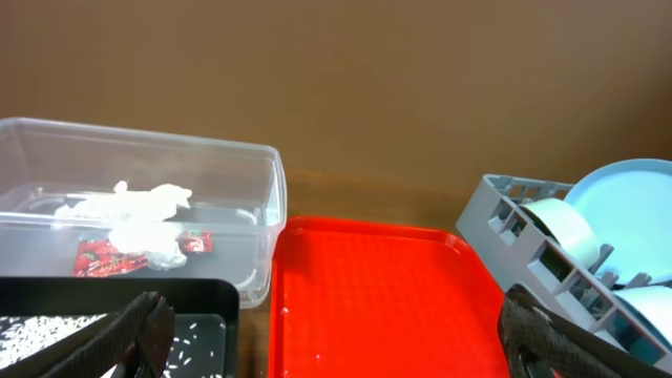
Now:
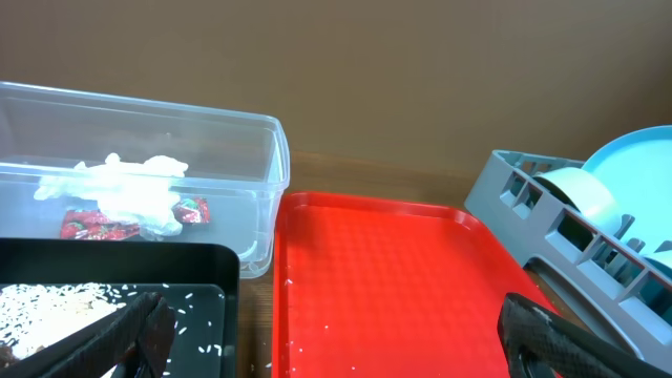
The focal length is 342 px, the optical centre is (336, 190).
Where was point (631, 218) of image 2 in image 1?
[610, 248]
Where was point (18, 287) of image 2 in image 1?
[38, 319]
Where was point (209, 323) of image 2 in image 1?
[211, 354]
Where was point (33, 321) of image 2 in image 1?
hidden
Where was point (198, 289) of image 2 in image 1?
[202, 319]
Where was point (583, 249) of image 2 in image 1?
[561, 280]
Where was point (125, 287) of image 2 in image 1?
hidden
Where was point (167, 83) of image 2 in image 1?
[171, 106]
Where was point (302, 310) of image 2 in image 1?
[297, 339]
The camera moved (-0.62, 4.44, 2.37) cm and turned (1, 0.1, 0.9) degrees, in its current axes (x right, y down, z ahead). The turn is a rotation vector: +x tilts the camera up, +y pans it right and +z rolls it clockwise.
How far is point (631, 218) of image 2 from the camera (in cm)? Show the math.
Match in image 1: (610, 248)
Lens distortion: small
Without the rotation = (610, 248) rotated by (-1, -0.1, -0.9) degrees = (611, 250)
Disparity in y = 250 − 218 = 32 px
Pixels from centre = 250 − 190 = 60 px
Depth = (focal length × move down − pixels from centre × move ahead) / disparity = (342 × 4.44 − 60 × 2.37) / 32 = (1518.48 − 142.2) / 32 = 1376.28 / 32 = 43.0 cm
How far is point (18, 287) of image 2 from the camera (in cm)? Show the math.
Match in image 1: (38, 319)
Lens distortion: small
Without the rotation = (38, 319) rotated by (-1, -0.1, -0.9) degrees = (37, 331)
Disparity in y = 331 − 287 = 44 px
Pixels from centre = 331 − 190 = 141 px
Depth = (focal length × move down − pixels from centre × move ahead) / disparity = (342 × 4.44 − 141 × 2.37) / 44 = (1518.48 − 334.17) / 44 = 1184.31 / 44 = 26.9 cm
